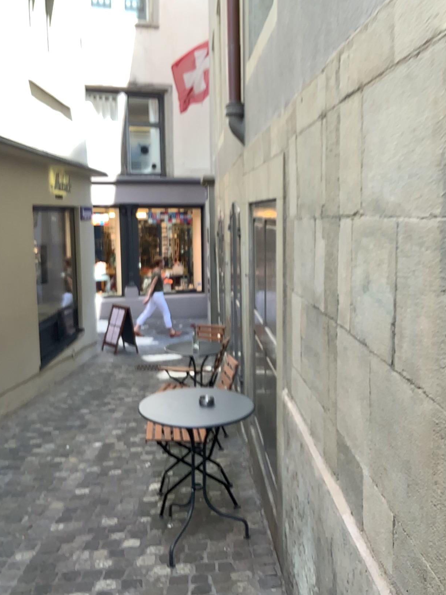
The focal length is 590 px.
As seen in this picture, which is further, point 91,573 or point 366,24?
point 91,573

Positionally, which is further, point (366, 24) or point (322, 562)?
point (322, 562)

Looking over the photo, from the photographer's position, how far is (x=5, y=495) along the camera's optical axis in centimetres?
390

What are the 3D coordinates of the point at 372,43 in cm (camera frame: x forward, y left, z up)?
(126, -32, 55)

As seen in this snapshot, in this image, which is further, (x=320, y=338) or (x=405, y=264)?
(x=320, y=338)

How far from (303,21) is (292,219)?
717mm

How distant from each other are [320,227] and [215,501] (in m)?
2.32

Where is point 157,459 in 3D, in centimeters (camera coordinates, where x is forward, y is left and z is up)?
(451, 50, -123)

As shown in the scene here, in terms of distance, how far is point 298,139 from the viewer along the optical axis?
2.16 metres

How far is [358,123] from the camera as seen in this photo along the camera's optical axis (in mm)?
1380

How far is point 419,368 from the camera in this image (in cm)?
105

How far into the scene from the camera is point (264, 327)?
3.72 m

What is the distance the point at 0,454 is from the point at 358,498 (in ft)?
13.0

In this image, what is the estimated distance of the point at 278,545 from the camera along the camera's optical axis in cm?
270

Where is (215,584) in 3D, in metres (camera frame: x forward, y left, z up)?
(2.69, 0.03, -1.29)

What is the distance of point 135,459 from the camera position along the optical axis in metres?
4.53

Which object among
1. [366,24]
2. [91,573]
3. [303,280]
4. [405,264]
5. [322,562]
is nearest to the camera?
[405,264]

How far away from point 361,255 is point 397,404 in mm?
393

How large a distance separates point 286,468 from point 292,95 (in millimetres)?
1522

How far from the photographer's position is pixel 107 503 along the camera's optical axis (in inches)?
146

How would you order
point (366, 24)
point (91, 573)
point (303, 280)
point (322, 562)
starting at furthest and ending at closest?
1. point (91, 573)
2. point (303, 280)
3. point (322, 562)
4. point (366, 24)

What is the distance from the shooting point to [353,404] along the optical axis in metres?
1.51

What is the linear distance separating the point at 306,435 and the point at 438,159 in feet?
4.52
